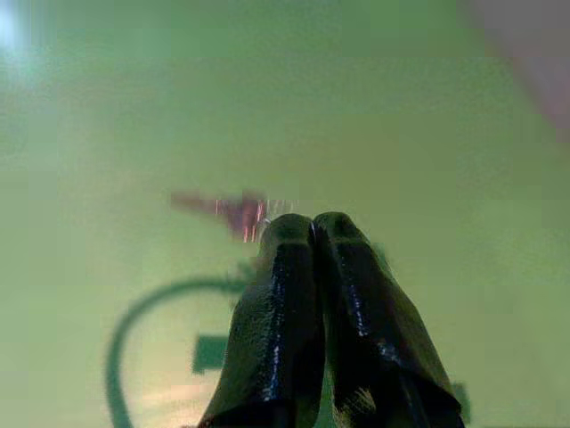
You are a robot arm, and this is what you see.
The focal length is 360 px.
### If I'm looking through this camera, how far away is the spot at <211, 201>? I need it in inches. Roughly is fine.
7 inches

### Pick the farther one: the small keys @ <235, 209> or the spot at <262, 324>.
The small keys @ <235, 209>

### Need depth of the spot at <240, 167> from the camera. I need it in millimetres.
179 millimetres

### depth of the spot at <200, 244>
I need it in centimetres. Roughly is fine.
16 centimetres

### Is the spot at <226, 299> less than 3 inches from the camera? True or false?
False

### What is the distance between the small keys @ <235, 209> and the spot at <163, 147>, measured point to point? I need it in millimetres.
54 millimetres

